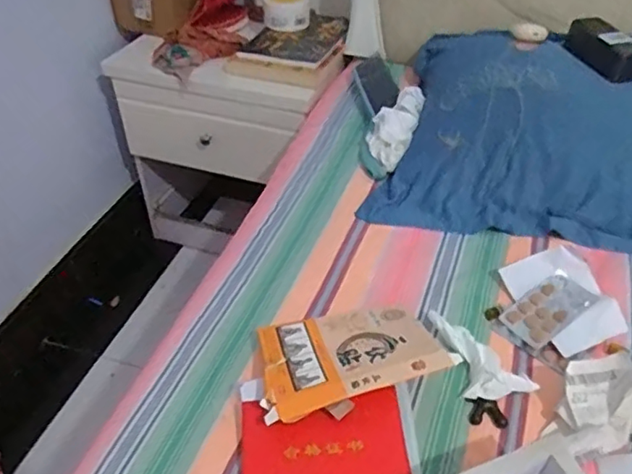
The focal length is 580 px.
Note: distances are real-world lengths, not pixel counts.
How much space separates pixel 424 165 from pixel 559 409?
1.342 feet

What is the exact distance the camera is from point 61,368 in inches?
50.13

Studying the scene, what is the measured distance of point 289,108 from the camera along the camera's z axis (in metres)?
1.155

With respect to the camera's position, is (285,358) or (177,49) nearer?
(285,358)

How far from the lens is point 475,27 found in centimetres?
107.8

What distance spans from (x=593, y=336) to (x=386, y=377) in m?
0.280

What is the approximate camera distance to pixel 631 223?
0.807 m

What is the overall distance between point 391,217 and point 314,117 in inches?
12.92

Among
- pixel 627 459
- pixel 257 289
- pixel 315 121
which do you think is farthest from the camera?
pixel 315 121

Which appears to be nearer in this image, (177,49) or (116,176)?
(177,49)

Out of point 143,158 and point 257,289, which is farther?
point 143,158

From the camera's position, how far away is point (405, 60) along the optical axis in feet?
3.693

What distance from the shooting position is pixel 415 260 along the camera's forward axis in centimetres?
76.1

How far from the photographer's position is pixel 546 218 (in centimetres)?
82.6

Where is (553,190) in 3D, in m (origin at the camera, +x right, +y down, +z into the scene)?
(0.338, -0.066, 0.823)

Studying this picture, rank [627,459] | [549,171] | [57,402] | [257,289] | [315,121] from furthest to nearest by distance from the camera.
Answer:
[57,402] → [315,121] → [549,171] → [257,289] → [627,459]

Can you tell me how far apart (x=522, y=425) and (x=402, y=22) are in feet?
2.605

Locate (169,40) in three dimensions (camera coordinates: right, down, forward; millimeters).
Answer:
(-288, -386, 1152)

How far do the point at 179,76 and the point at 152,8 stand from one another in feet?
0.756

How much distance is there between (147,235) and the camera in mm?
1456

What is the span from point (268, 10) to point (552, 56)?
57.1 centimetres

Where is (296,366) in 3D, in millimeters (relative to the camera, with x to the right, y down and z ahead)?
(-20, 135, 596)

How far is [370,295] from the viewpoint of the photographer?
2.337 ft
